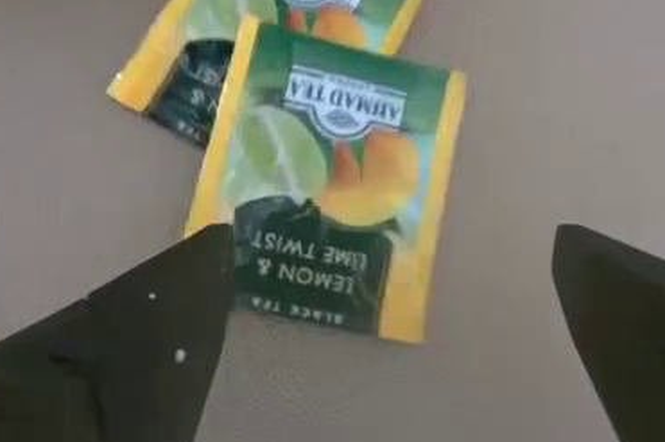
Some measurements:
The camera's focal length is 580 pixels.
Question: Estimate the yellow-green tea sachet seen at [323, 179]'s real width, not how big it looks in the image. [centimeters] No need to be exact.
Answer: ~7 centimeters

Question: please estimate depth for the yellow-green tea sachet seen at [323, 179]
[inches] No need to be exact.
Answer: ~6 inches

